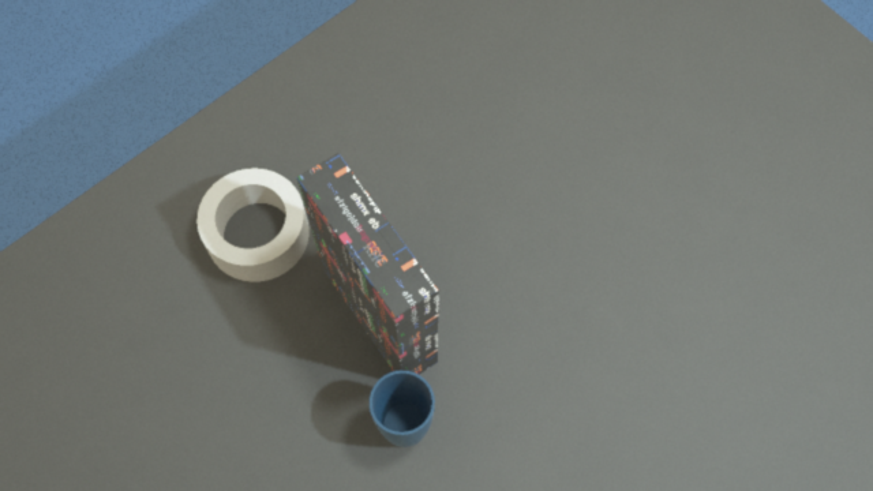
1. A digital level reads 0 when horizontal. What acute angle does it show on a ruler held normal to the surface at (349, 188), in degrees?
90 deg
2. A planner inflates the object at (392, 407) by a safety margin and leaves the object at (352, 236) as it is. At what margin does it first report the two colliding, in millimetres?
10mm
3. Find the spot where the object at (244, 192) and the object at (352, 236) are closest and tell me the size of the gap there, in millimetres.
27mm
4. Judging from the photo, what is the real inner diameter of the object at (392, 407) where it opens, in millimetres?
57mm
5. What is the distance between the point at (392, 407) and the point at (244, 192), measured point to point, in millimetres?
286mm
